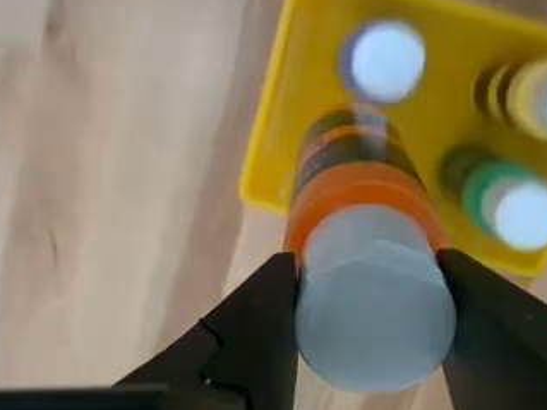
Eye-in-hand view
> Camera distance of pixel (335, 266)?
~85 mm
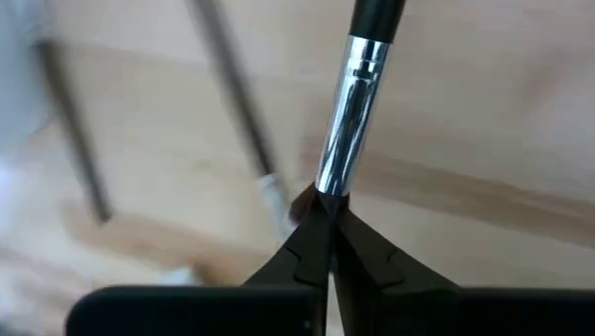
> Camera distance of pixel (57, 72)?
~167 mm
